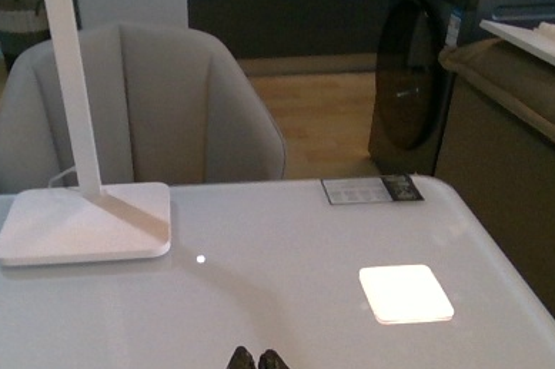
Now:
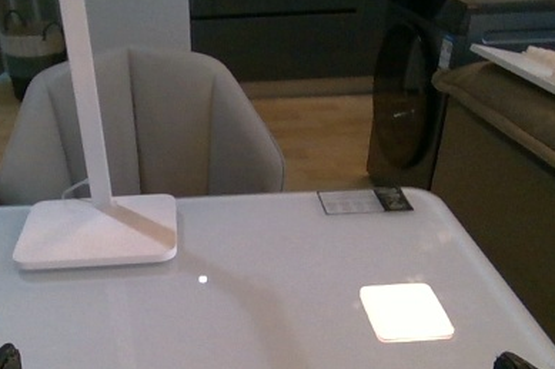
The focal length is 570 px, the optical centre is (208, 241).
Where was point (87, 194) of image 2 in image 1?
[75, 182]
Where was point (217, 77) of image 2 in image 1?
[214, 56]
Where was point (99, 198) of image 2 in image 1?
[87, 187]
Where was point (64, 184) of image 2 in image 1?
[52, 171]
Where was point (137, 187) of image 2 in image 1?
[130, 173]
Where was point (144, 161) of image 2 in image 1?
[137, 145]
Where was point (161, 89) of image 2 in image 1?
[155, 68]
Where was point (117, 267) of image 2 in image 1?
[107, 262]
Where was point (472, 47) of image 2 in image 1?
[482, 23]
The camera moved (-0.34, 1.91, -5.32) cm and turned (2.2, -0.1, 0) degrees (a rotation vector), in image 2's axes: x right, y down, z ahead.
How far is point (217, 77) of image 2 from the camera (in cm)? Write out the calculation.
In image 1: (214, 56)
Lens distortion: small
With the camera's turn undone = (214, 56) rotated by (-2.2, 0.1, 0) degrees = (215, 80)
Shift in y = 80 - 77 = 3 px, too small to triangulate
Estimated depth ≈ 105.9 cm
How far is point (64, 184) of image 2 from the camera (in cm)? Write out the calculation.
In image 1: (52, 171)
Lens distortion: small
With the camera's turn undone = (52, 171) rotated by (-2.2, 0.1, 0) degrees = (54, 193)
Shift in x = 54 - 64 = -10 px
Pixels from centre = 54 - 208 = -154 px
Depth = (focal length * move right - pixels from centre * move ahead) / shift = (570 * (-0.34) - (-154) * (-5.32)) / (-10) = (-193.8 - 819.28) / (-10) = -1013.08 / (-10) = 101.3 cm
